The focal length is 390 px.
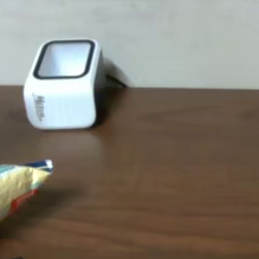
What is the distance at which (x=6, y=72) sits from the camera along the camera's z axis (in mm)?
692

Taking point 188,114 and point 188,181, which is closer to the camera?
point 188,181

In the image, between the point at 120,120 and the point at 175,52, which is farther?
the point at 175,52

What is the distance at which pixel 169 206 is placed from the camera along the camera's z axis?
0.364m

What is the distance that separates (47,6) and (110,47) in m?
0.105

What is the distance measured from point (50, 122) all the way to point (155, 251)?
0.264 metres

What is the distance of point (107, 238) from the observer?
34.0 centimetres

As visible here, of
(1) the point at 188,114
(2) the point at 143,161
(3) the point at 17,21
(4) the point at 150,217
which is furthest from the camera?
(3) the point at 17,21

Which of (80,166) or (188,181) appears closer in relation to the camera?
(188,181)

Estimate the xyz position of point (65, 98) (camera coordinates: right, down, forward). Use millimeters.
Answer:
(-75, -37, 505)

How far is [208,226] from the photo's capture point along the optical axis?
331 mm

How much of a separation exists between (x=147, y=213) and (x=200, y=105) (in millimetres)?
237

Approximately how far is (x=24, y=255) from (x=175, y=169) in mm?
166

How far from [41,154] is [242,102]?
278 mm

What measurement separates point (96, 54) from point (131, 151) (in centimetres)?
15.4

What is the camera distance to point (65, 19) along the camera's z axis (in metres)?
0.616

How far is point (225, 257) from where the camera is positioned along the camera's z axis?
0.974 ft

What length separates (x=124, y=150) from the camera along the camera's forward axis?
0.466 meters

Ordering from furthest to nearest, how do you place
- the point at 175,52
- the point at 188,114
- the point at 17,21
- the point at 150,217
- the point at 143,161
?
the point at 17,21, the point at 175,52, the point at 188,114, the point at 143,161, the point at 150,217

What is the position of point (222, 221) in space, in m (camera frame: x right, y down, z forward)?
(0.083, 0.083, 0.332)

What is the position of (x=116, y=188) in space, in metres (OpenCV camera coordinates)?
(-0.012, 0.061, 0.403)

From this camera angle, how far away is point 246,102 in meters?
0.541

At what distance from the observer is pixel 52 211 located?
15.19 inches
